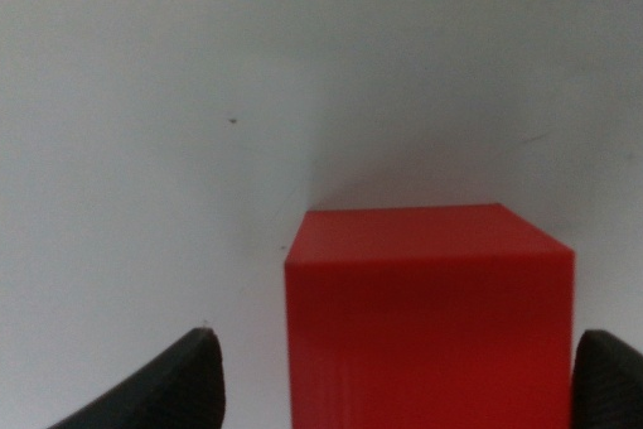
How far apart are the fingertips and the red cube at <430, 329>, in m?
0.023
